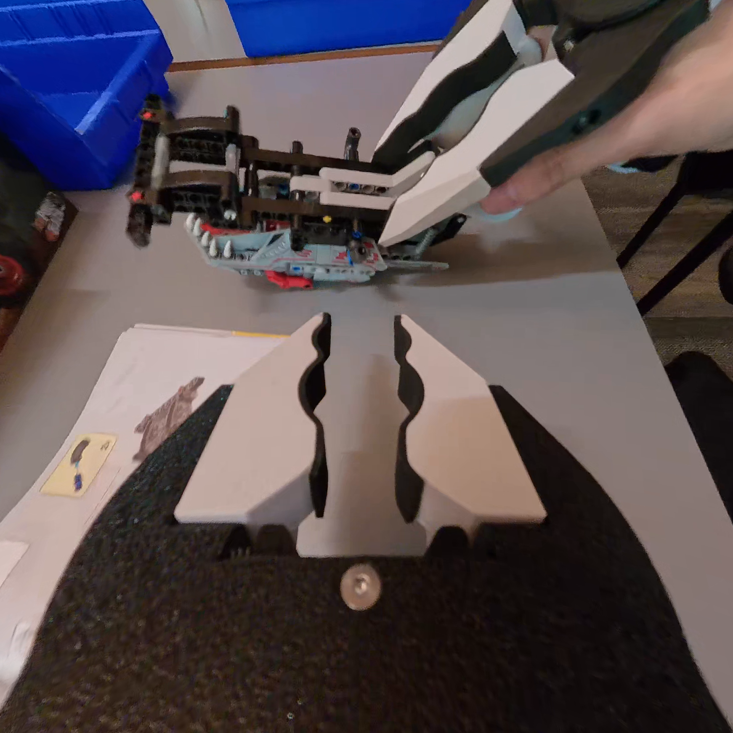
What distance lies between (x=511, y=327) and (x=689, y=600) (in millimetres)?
152

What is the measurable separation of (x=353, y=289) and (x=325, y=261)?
4.7 centimetres

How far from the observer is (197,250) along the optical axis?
10.72 inches

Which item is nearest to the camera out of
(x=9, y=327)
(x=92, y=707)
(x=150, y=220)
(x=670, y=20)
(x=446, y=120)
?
(x=92, y=707)

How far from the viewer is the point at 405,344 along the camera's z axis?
0.389 feet

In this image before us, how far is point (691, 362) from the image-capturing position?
31.6 cm

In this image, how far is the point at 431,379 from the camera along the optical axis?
0.322 ft

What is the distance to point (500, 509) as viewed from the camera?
2.60 inches

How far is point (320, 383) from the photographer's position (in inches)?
4.17

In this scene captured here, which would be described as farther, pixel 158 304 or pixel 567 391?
pixel 158 304

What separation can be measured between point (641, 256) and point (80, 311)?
1.505 m

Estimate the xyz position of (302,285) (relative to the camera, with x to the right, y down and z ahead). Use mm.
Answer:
(-44, -56, 230)

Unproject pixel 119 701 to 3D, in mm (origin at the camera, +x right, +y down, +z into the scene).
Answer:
(-29, 39, 41)

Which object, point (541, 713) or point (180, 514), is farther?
point (180, 514)

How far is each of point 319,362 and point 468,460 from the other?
0.052 m

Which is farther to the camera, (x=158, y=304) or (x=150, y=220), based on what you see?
(x=158, y=304)

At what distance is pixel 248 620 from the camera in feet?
0.157

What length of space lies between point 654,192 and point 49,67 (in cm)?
176.1

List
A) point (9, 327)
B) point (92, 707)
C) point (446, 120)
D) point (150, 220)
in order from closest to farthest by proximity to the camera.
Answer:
point (92, 707) → point (150, 220) → point (446, 120) → point (9, 327)

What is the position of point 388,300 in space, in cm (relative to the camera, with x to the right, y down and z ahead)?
(1.6, -4.8, 23.8)

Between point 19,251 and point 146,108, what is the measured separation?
7.19 inches

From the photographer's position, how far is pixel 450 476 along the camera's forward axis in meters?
0.072

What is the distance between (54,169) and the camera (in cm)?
29.6
